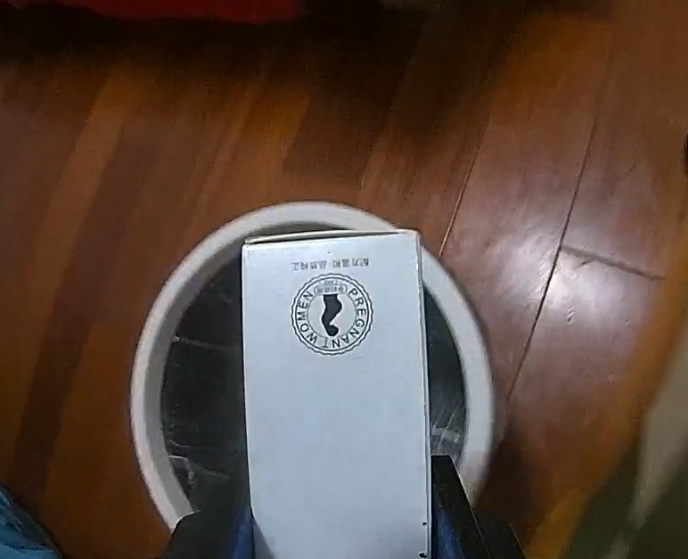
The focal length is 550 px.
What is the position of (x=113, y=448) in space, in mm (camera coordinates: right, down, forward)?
(-339, 243, 734)

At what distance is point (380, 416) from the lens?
0.326 feet

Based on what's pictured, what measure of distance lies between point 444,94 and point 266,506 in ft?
2.076

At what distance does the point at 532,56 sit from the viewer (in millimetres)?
616

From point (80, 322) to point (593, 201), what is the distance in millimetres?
761

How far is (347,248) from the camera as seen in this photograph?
4.17 inches

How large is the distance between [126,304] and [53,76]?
66.4 centimetres

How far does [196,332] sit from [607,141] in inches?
18.66

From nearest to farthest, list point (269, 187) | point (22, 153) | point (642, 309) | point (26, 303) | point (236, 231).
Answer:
1. point (236, 231)
2. point (642, 309)
3. point (269, 187)
4. point (26, 303)
5. point (22, 153)

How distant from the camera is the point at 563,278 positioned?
545mm

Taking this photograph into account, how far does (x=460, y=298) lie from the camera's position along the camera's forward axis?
0.950ft

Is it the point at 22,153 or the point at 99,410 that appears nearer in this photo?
the point at 99,410

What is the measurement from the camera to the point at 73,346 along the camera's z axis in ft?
2.681

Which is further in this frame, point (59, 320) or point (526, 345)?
point (59, 320)

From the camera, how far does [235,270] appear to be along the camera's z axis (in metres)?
0.393

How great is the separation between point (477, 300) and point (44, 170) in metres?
0.879

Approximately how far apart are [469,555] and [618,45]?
0.674 metres

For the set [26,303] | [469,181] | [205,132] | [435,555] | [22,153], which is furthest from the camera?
[22,153]

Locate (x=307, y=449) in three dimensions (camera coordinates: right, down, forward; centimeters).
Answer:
(-0.7, 3.2, 10.0)

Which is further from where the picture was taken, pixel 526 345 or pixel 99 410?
pixel 99 410

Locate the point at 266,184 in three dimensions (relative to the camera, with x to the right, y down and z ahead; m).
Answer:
(-0.104, -0.127, 0.728)

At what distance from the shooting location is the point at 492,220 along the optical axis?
1.938 ft

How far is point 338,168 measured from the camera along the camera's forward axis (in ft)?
2.253
